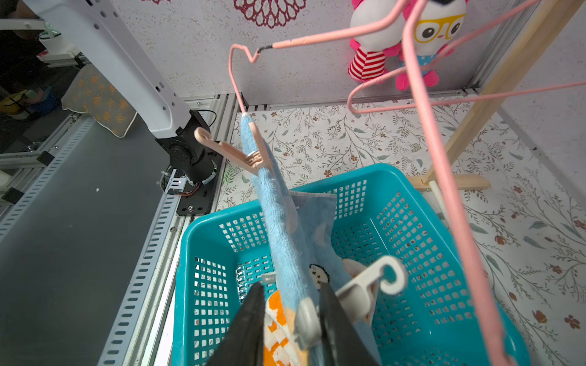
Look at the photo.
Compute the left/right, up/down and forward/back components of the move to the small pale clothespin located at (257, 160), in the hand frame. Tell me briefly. Move the gripper 1.1 inches to the left, 1.0 inches up and 3.6 inches forward.
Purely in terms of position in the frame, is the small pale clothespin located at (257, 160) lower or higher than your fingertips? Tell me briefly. In the frame, the small pale clothespin located at (257, 160) appears higher than the fingertips.
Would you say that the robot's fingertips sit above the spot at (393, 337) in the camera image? Yes.
